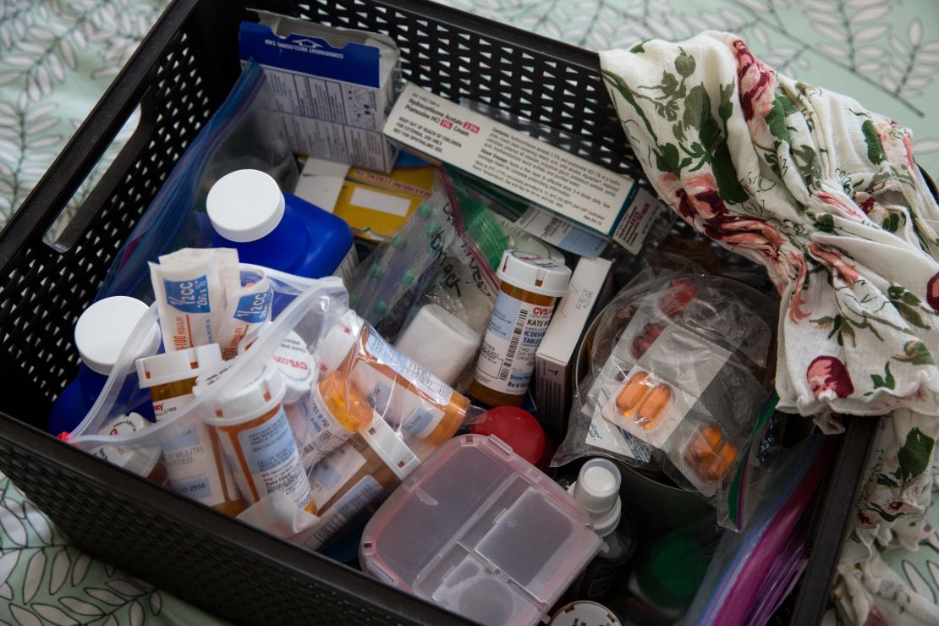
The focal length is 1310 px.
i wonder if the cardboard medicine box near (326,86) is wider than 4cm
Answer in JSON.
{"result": true}
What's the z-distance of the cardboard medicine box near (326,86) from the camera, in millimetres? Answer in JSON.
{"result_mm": 847}
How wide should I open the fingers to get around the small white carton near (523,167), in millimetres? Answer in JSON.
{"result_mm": 38}
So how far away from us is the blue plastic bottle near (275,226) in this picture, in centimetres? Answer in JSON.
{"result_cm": 74.3}
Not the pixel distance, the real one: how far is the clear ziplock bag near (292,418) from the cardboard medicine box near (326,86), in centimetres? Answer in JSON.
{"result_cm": 25.4}
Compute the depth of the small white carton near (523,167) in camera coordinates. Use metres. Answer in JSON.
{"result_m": 0.826}
